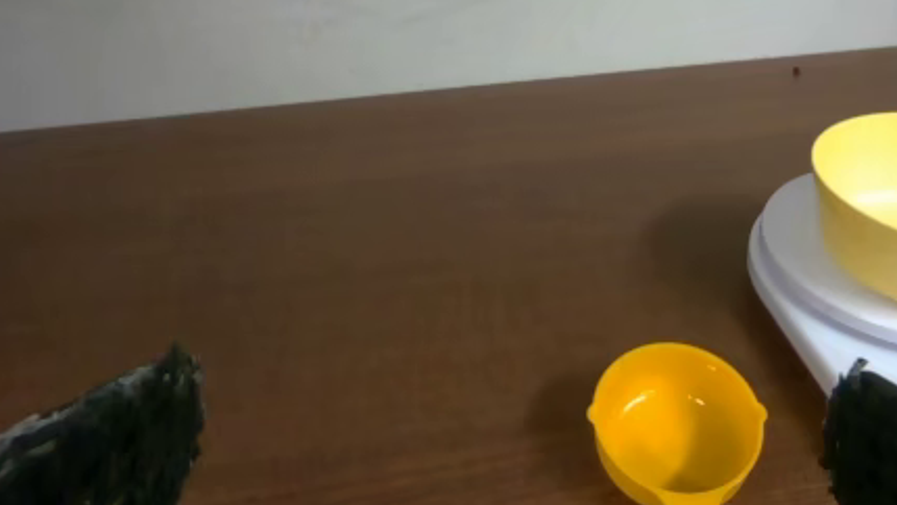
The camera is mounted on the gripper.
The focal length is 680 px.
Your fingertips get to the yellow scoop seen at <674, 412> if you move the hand 0.063 meters right, 0.144 meters down and 0.135 meters forward.
